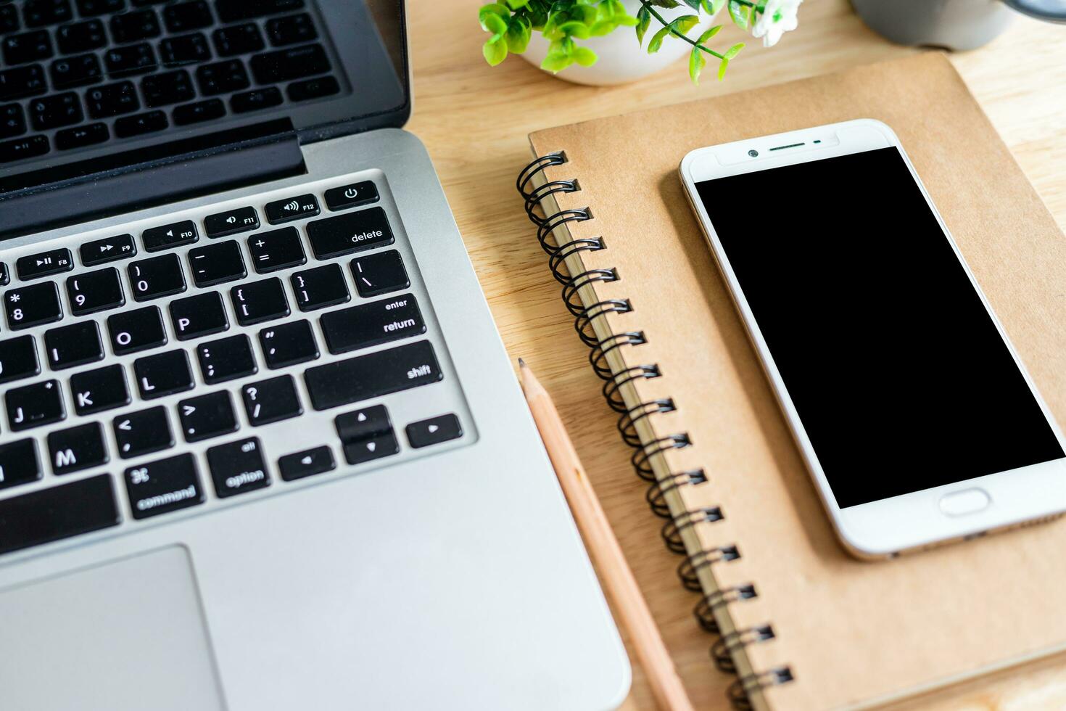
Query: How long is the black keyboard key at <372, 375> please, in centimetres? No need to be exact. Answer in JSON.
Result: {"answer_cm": 4}
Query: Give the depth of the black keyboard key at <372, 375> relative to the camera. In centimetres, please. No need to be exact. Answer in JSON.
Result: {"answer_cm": 36}
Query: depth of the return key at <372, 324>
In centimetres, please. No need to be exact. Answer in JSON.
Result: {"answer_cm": 37}
